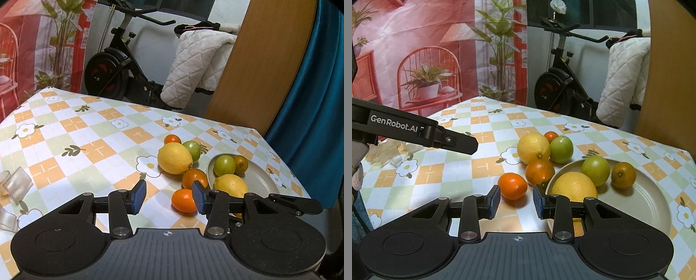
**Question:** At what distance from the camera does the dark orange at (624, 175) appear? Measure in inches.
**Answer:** 7.8 inches.

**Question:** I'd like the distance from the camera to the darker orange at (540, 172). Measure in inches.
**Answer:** 8.7 inches.

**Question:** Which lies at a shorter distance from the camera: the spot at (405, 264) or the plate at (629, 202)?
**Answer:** The spot at (405, 264).

